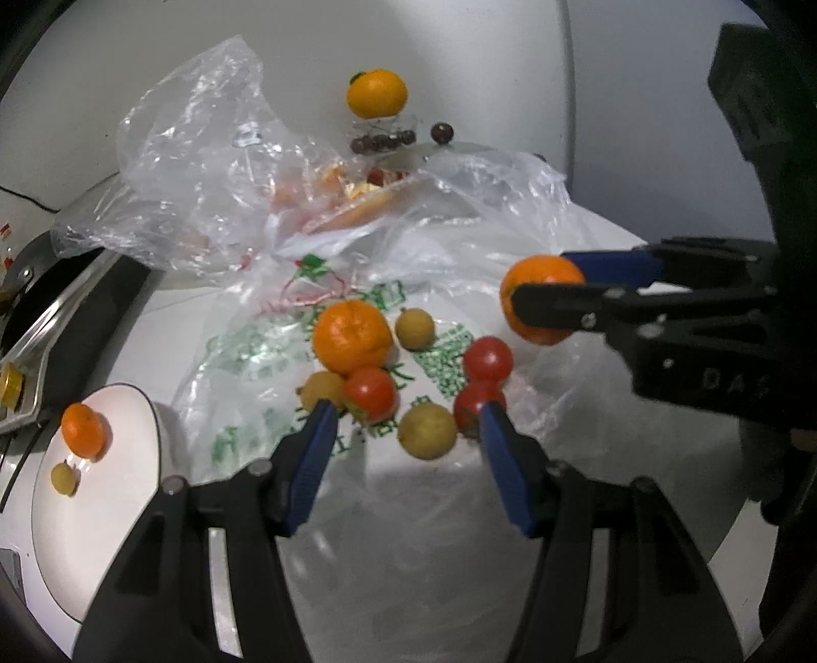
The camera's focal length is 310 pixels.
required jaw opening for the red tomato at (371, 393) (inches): 1.0
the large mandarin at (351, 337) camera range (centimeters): 15.9
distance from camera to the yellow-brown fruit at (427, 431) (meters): 0.127
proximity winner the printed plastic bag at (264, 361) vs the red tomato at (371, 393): red tomato
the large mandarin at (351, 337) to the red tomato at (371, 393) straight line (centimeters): 3.2
